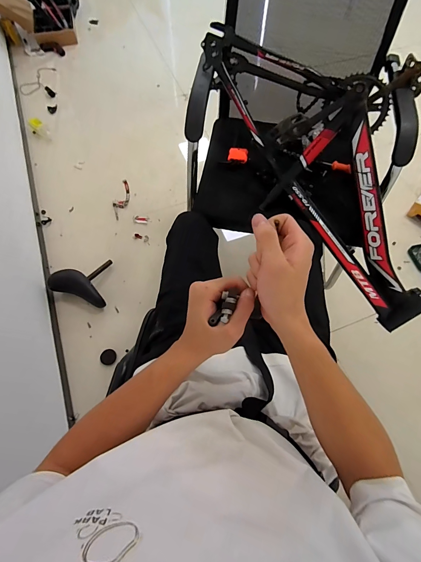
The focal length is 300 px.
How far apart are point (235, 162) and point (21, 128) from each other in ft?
4.29

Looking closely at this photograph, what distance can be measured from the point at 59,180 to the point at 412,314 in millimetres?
1515

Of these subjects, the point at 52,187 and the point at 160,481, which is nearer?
the point at 160,481

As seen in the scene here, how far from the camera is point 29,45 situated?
197.0 cm

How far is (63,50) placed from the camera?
187.4cm

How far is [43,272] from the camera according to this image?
1113 millimetres

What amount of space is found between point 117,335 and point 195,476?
33.27 inches

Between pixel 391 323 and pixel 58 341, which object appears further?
pixel 58 341

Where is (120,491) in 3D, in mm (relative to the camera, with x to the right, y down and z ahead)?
(-87, 204, 287)

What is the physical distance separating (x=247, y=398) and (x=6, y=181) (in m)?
1.25

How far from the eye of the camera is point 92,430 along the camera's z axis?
1.171 feet

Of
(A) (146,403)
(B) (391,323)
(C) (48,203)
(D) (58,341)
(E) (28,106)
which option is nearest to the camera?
(A) (146,403)

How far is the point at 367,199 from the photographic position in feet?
2.33

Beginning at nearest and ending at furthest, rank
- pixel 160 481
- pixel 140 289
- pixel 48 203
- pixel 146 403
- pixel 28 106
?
pixel 160 481 → pixel 146 403 → pixel 140 289 → pixel 48 203 → pixel 28 106

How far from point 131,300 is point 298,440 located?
2.873ft

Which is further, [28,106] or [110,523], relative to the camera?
[28,106]

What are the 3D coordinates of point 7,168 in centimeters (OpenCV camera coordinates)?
(-81.6, -45.2, 119.6)

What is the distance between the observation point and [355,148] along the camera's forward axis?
69.9 cm

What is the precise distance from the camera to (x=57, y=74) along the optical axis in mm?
1832

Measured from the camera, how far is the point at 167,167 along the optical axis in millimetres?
1464

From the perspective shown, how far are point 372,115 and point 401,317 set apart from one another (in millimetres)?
500

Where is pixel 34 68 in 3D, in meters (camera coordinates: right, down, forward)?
(-1.072, -1.298, 1.809)

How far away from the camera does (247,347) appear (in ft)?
1.71
